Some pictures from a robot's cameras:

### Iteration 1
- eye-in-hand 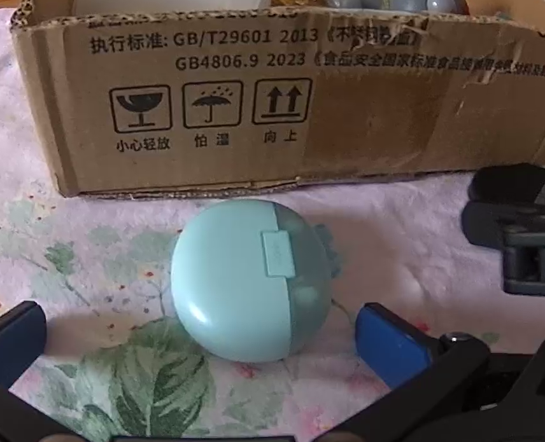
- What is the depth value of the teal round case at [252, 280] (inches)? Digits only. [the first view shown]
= 5.5
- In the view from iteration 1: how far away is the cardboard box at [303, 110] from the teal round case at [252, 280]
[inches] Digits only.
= 2.5

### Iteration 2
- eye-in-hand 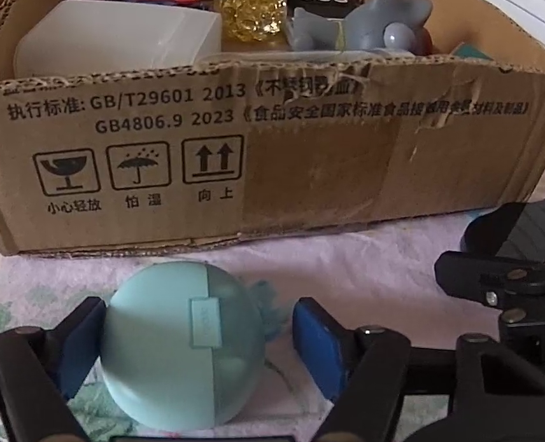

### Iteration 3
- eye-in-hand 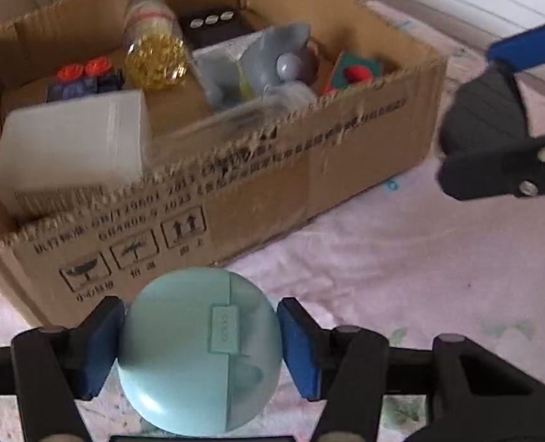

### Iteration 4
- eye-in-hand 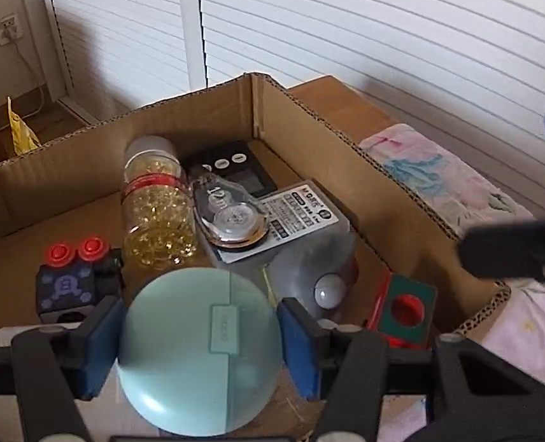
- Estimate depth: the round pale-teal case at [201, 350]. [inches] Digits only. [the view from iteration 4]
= 5.0
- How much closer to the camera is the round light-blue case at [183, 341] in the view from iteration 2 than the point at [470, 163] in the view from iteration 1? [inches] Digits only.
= 2.9
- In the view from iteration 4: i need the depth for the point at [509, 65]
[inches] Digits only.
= 16.3
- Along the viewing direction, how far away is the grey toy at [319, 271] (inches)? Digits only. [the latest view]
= 8.8
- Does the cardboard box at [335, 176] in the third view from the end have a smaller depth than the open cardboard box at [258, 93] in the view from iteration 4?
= Yes
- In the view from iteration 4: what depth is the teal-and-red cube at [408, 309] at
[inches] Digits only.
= 8.6
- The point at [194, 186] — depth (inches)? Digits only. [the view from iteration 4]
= 12.2
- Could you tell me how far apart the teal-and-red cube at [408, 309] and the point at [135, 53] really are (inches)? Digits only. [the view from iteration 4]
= 37.1
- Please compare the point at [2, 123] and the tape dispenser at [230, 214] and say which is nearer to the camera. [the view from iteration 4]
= tape dispenser at [230, 214]
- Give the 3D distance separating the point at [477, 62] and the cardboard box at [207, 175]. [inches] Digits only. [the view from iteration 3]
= 11.3
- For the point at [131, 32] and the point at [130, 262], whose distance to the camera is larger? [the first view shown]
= point at [130, 262]
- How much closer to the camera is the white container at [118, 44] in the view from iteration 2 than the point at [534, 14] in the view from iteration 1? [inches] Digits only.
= 1.4
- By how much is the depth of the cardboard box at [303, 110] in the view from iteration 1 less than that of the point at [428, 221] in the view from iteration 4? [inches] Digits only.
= 3.0
